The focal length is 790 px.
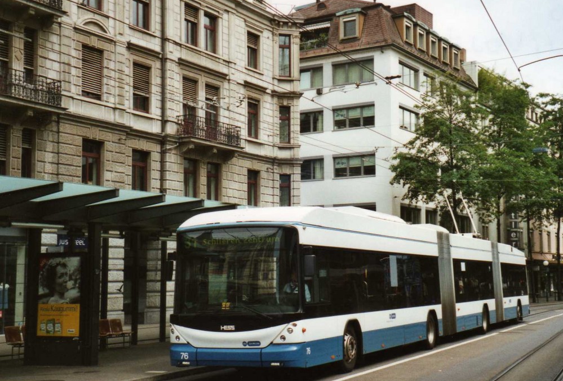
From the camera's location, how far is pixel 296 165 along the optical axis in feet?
123

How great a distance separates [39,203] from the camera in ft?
51.9

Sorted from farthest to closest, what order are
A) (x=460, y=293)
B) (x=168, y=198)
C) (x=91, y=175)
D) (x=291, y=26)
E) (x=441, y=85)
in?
(x=441, y=85)
(x=291, y=26)
(x=91, y=175)
(x=460, y=293)
(x=168, y=198)

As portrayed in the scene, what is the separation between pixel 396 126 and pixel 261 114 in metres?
15.6

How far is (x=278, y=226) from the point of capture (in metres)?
13.1

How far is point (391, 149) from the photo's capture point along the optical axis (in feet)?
162

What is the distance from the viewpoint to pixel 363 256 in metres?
15.8

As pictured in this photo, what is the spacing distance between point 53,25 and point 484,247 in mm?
15746

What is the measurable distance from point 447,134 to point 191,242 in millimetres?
33034

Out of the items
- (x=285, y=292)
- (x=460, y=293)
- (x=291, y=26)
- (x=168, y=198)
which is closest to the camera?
(x=285, y=292)

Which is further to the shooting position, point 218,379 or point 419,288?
point 419,288

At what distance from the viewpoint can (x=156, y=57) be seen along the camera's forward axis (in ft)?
99.2

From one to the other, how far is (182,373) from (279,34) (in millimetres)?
25580

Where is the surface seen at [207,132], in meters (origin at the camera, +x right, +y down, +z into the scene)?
(-2.97, -2.31, 31.81)

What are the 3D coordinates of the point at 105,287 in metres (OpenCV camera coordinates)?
(-4.34, 2.40, 19.65)

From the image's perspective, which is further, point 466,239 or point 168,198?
point 466,239

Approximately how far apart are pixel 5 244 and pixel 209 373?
39.0 feet

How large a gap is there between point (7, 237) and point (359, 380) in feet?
48.9

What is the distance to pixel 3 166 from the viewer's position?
24224 millimetres

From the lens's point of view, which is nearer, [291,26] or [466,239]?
[466,239]

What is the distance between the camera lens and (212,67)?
33.0m

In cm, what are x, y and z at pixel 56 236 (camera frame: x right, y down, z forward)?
(-722, 147, 2558)

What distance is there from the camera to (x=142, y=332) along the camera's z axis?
84.1 ft
